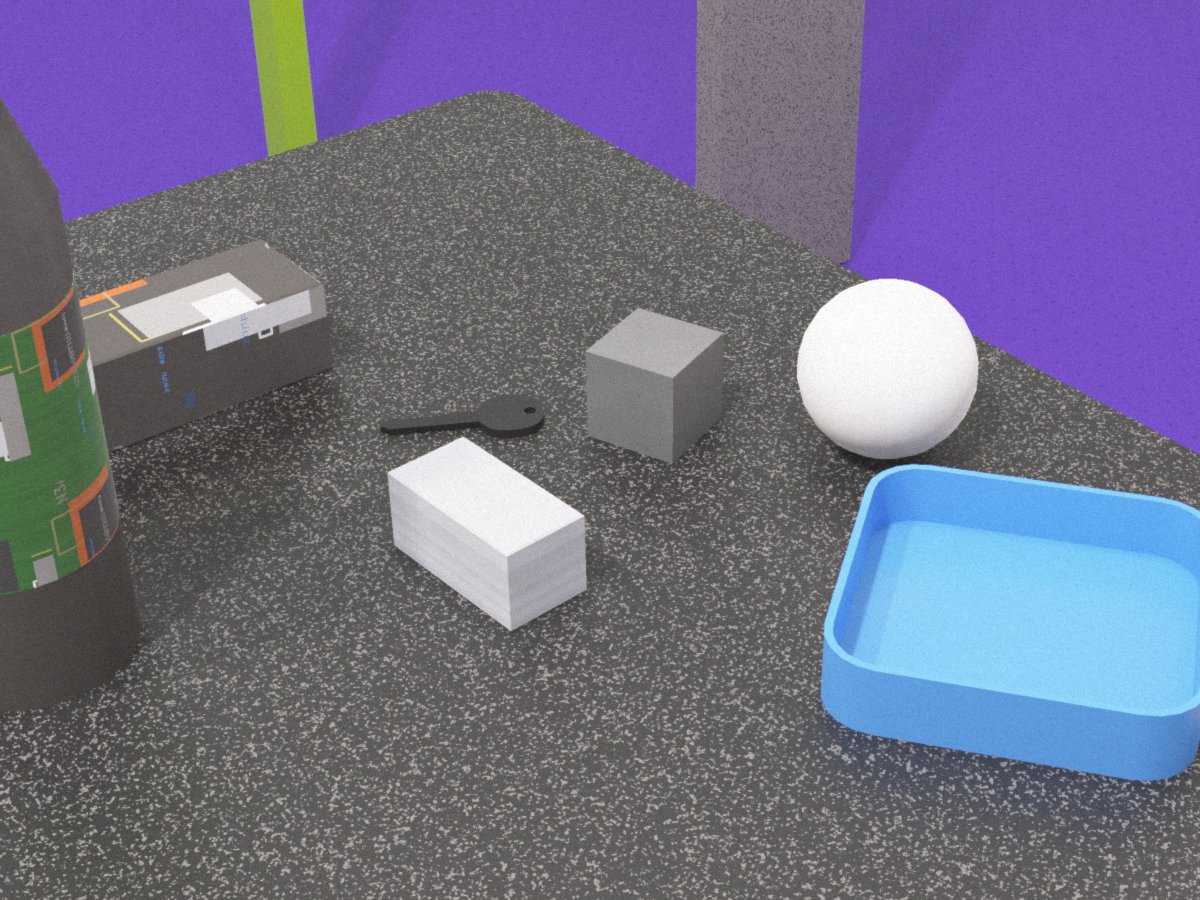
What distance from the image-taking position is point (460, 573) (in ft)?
1.89

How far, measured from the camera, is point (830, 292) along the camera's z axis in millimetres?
728

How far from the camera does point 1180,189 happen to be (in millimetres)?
2137

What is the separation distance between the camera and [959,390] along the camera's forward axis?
608 mm

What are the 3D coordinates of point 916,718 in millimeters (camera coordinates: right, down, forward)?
(83, 71, 520)

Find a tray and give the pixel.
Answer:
(1020, 622)

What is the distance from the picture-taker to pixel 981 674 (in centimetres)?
54.2

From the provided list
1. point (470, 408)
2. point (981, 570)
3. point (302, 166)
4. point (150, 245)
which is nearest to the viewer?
point (981, 570)

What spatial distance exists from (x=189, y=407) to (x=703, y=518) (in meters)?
0.18

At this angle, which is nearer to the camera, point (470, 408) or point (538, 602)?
point (538, 602)

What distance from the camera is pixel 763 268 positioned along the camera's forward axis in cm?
74.4

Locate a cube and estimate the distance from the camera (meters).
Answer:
[654,384], 0.624 meters

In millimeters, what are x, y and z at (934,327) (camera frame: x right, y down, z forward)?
(102, -37, 604)

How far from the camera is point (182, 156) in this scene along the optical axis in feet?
7.41

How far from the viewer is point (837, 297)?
2.040ft

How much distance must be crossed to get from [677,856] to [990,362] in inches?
10.24

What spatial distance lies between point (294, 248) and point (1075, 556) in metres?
0.33

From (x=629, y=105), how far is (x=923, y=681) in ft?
6.22
